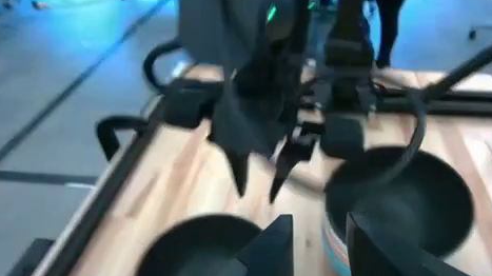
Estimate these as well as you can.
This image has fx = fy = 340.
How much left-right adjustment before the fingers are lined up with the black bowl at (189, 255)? left: 12.9 cm
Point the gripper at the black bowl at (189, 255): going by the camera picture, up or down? down
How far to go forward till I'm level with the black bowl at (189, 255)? 25.4 cm
